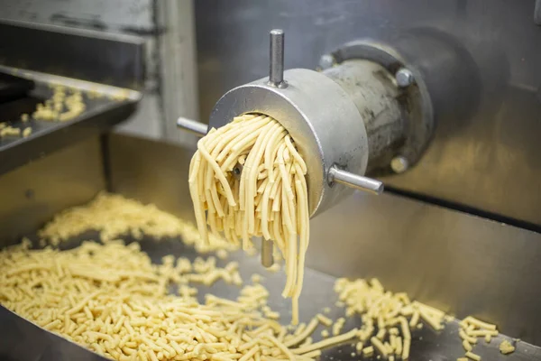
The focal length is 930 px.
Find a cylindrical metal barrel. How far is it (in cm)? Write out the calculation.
Location: (373, 106)
Edge pixels: (353, 60), (394, 154)
Apparent size = √((394 − 353)² + (154 − 60)²) = 103 px
True size ≈ 11.7 cm
Distance from the camera = focal length × true size ÷ apparent size = 930 × 11.7 ÷ 103 = 105.6 cm
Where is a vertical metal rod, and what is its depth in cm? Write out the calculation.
Location: (277, 59)
Edge pixels: (277, 29), (277, 86)
Apparent size = 86 − 29 = 57 px
True size ≈ 5.7 cm
Distance from the camera = focal length × true size ÷ apparent size = 930 × 5.7 ÷ 57 = 93.0 cm
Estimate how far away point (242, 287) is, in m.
1.181
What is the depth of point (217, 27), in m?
1.286
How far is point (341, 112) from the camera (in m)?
0.942
